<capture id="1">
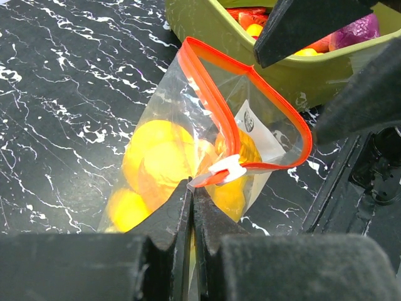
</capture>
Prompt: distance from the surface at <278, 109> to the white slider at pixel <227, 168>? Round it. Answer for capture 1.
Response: 10 centimeters.

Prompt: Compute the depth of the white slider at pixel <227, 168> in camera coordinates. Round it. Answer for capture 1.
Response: 12 centimeters.

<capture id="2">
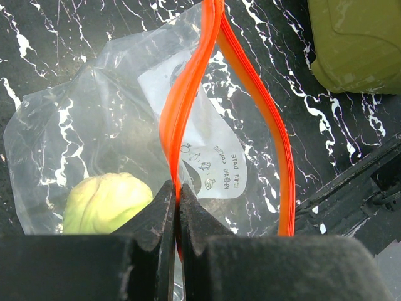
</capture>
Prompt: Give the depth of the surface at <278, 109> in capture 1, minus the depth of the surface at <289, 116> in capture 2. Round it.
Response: -22 centimeters.

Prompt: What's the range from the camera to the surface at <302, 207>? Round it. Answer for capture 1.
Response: 40 centimeters.

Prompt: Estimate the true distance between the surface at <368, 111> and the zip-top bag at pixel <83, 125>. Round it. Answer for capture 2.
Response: 45 centimeters.

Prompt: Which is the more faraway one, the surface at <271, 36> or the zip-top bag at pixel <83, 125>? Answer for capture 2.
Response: The surface at <271, 36>.

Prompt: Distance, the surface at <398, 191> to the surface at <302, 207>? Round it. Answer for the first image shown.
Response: 17 centimeters.

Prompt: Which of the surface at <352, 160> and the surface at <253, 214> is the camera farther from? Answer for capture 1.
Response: The surface at <352, 160>.

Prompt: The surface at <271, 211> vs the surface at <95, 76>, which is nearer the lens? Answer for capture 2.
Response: The surface at <95, 76>.

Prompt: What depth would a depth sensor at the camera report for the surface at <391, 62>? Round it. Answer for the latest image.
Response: 34 centimeters.

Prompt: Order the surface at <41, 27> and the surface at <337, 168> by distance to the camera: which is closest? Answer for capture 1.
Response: The surface at <337, 168>.

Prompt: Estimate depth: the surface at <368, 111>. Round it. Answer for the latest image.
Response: 48 centimeters.

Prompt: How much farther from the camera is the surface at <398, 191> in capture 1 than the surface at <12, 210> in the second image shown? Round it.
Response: 16 centimeters.

